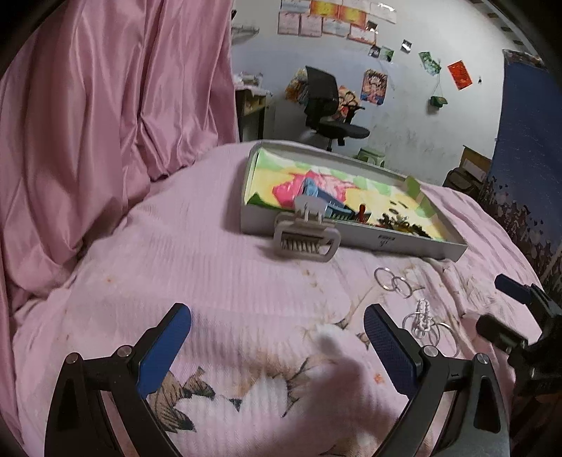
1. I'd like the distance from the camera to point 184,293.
13 centimeters
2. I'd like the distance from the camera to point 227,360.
10 centimeters
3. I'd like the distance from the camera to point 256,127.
190 centimeters
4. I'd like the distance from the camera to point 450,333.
15 centimeters
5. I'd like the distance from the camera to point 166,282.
14 centimeters
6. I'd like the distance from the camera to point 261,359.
11 centimeters
